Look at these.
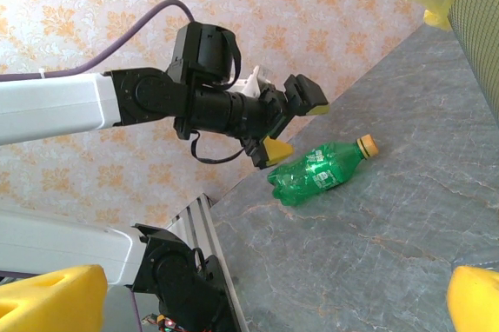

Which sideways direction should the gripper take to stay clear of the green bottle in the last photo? left
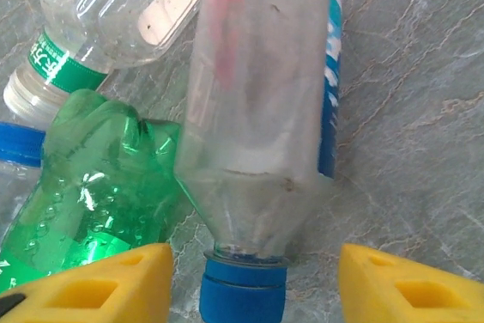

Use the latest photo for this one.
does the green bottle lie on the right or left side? left
